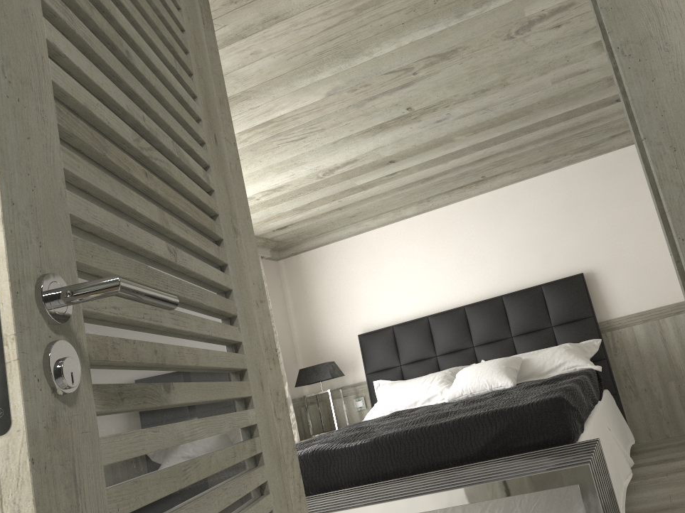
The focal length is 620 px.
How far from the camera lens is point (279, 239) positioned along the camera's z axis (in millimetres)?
6759

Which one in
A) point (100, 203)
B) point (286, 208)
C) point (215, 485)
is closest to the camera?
point (100, 203)

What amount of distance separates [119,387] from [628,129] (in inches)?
220

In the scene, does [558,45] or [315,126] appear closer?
[558,45]

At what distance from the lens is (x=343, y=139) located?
4478 mm

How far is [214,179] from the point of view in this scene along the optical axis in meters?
1.66

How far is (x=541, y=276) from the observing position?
589cm

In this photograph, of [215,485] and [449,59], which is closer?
[215,485]

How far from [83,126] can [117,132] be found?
0.12 meters

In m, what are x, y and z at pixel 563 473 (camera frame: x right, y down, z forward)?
(0.87, 0.86, 2.36)

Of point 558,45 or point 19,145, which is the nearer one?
point 19,145

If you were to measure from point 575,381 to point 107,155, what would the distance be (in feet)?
11.2

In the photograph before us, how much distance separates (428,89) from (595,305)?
2.93 metres

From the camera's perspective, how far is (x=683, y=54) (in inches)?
42.8

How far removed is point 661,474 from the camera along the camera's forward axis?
4.05 meters

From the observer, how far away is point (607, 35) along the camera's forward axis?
4.05ft

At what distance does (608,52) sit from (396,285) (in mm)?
5392

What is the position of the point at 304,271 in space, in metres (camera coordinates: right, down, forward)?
(-0.42, 0.16, 7.09)

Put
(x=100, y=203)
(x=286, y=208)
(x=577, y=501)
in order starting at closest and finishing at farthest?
1. (x=100, y=203)
2. (x=577, y=501)
3. (x=286, y=208)

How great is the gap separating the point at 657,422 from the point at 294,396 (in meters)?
3.64

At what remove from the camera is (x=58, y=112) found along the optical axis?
92cm

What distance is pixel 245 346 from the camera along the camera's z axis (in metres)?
1.58

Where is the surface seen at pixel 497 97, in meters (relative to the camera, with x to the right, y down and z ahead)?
(1.09, -1.12, 4.25)
